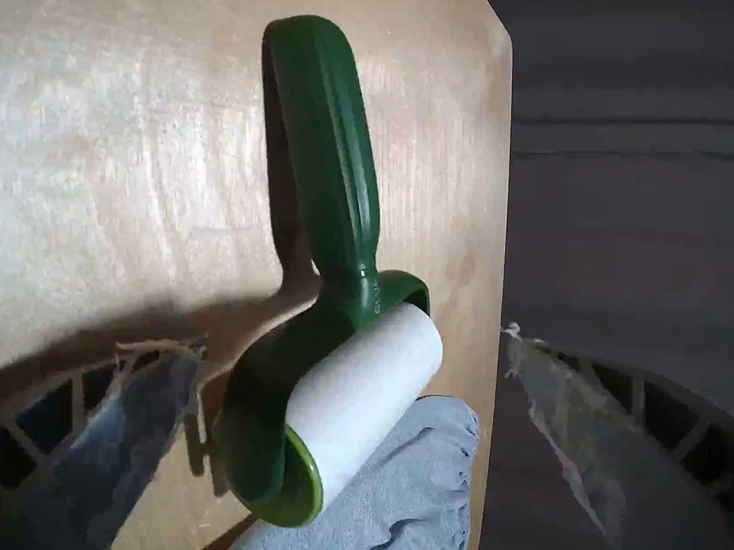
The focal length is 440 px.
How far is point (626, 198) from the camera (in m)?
1.013
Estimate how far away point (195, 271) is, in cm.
12.9
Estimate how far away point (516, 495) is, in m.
1.173
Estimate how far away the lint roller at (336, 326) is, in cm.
14.1
